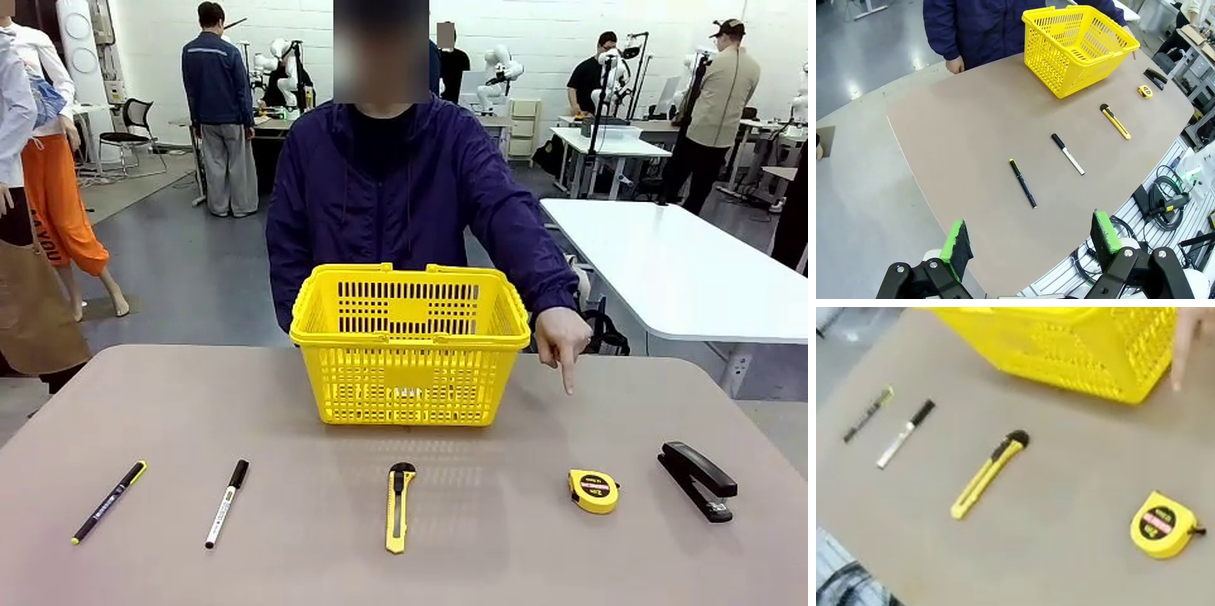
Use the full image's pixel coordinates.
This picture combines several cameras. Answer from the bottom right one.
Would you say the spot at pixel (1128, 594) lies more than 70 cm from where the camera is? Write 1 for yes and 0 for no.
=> 0
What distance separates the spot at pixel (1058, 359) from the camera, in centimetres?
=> 68 cm
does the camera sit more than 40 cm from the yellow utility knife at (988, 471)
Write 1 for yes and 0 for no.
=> 1
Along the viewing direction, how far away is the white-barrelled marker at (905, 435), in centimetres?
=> 91 cm
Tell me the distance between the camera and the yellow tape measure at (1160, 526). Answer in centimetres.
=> 53 cm
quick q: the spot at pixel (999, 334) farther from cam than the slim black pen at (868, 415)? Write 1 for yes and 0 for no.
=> 0
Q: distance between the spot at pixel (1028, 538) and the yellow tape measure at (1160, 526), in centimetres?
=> 17 cm
